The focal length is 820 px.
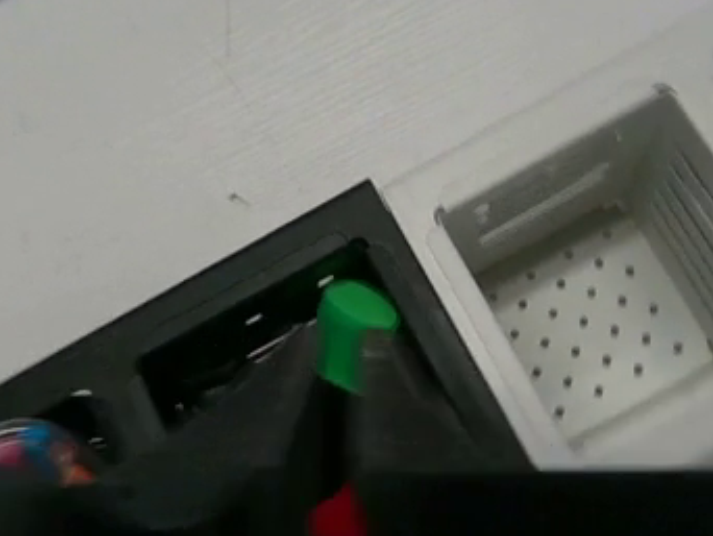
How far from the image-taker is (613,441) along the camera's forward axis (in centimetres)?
21.0

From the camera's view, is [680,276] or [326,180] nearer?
[680,276]

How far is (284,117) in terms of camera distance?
1.285ft

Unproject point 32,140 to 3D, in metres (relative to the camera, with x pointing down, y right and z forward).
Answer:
(-0.064, -0.164, 0.414)

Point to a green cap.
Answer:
[353,315]

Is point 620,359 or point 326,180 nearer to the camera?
point 620,359

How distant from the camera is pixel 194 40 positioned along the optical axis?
41.0 cm

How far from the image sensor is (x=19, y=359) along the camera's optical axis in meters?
0.39

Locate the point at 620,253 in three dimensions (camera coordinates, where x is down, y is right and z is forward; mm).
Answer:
(-6, 105, 324)

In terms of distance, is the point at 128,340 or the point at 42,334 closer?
the point at 128,340

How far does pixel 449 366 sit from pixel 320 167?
27.2 cm

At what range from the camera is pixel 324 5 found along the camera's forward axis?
0.40 metres

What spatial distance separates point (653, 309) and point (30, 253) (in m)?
0.29

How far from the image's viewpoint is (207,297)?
0.24 meters

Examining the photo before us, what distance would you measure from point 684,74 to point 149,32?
28.2 centimetres

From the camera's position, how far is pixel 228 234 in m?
0.38

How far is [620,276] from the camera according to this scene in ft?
1.06

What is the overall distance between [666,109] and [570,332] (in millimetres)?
112

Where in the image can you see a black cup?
(217, 349)
